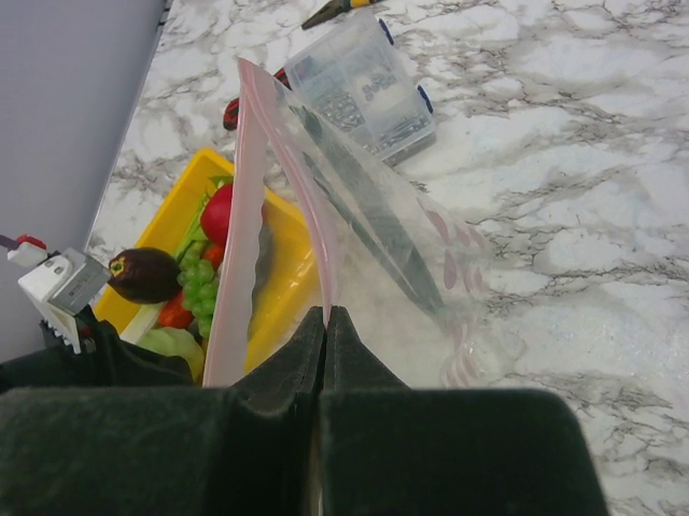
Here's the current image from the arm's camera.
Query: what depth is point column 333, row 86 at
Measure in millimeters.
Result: 564 mm from the camera.
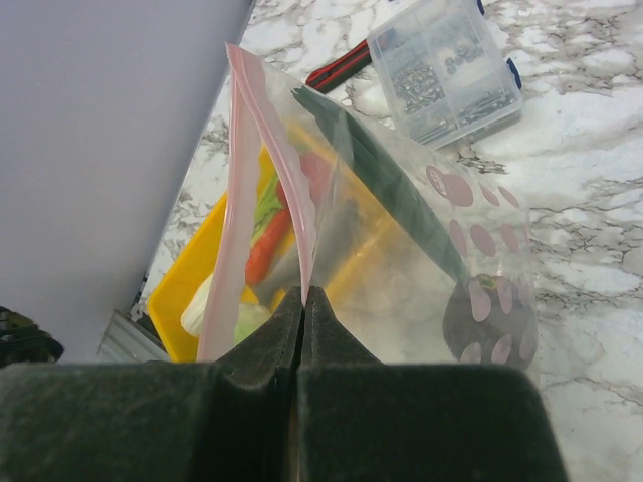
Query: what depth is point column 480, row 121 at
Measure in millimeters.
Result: 435 mm from the camera.
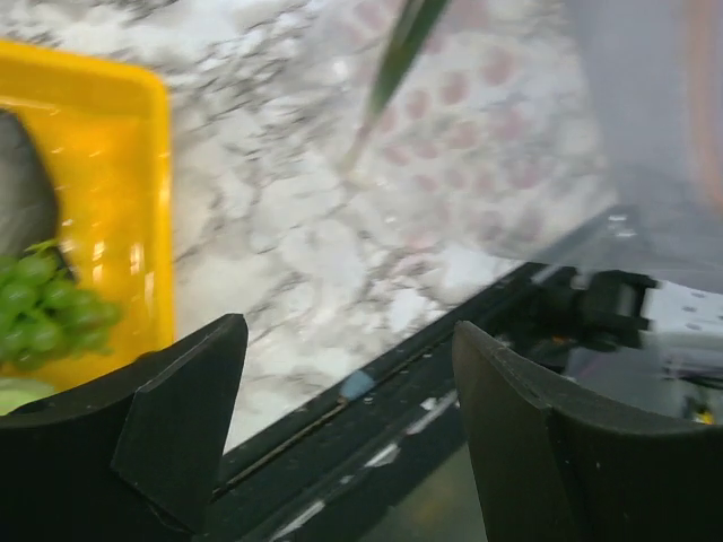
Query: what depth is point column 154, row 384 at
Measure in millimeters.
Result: 89 mm from the camera.
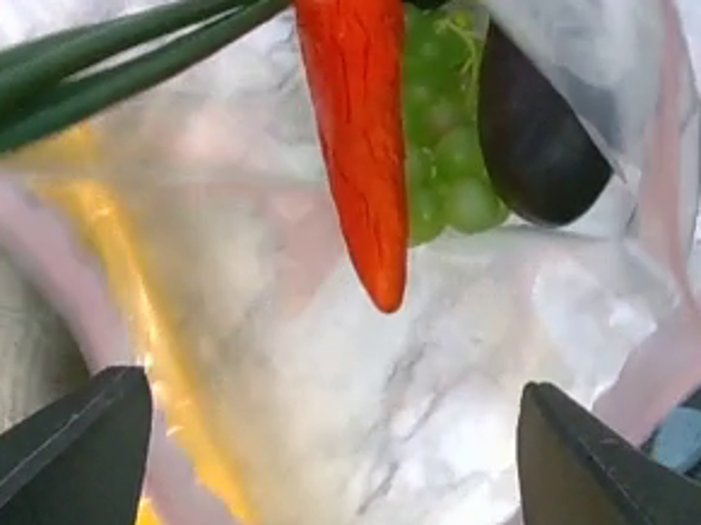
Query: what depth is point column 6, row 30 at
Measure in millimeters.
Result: 453 mm from the camera.
